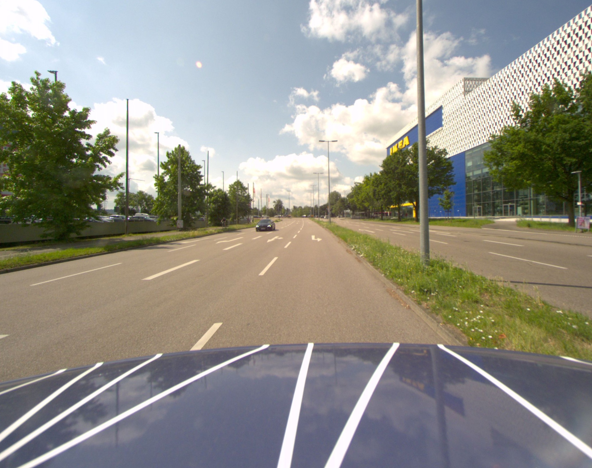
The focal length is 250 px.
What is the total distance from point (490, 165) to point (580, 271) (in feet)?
89.0

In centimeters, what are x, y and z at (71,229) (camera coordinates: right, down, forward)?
(-1392, -37, 1670)

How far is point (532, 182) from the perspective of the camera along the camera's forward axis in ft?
80.5

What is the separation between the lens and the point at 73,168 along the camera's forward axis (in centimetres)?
1722

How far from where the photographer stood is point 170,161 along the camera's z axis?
101ft

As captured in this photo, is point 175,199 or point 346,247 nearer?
point 346,247

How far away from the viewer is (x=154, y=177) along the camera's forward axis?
2918 cm

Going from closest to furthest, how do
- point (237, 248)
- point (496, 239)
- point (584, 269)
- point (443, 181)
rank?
point (584, 269)
point (237, 248)
point (496, 239)
point (443, 181)

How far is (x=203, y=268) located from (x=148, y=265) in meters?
2.55

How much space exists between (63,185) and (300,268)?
16.9m

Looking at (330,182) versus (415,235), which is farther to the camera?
(330,182)

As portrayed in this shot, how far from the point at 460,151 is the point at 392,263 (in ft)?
213

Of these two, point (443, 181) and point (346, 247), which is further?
point (443, 181)

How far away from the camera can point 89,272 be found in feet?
29.2

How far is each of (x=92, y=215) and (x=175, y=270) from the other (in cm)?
1435

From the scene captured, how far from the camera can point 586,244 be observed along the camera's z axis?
1265cm

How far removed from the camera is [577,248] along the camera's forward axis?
12.1 m

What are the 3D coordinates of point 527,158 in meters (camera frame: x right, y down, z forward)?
(21.40, -6.95, 21.56)

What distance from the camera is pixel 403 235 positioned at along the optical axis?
18702 mm

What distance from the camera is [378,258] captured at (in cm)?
741

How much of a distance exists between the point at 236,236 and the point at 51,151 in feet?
42.2

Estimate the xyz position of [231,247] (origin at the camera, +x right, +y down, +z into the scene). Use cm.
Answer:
(-359, 73, 1471)

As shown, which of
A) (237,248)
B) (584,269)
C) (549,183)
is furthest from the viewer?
(549,183)
